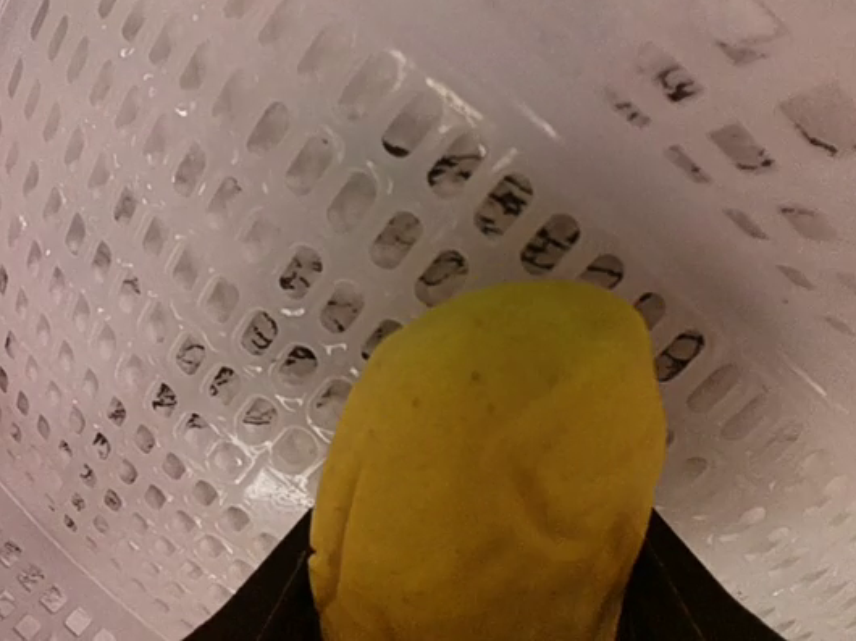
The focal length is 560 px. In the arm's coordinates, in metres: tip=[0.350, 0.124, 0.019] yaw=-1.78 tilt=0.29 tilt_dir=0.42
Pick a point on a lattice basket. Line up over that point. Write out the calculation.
Lattice basket: at (286, 107)
Spot straight below the gripper: (479, 495)
Error right in the picture: about -0.033 m
Error up in the picture: about 0.075 m
Picture right, in the arm's axes = (cos(yaw), sin(yaw)) = (cos(-1.78), sin(-1.78)) = (-0.208, -0.978)
Picture up, in the arm's axes = (-sin(yaw), cos(yaw)) = (0.978, -0.208)
Move = error right * picture right + error up * picture up = -0.033 * (-0.208, -0.978) + 0.075 * (0.978, -0.208) = (0.080, 0.017) m
Target = tip + move = (0.350, 0.124) + (0.080, 0.017) = (0.430, 0.141) m
Distance to move = sqrt(0.080^2 + 0.017^2) = 0.082 m
Lined up before moving (within 0.02 m)? 0.082 >= 0.02, so no
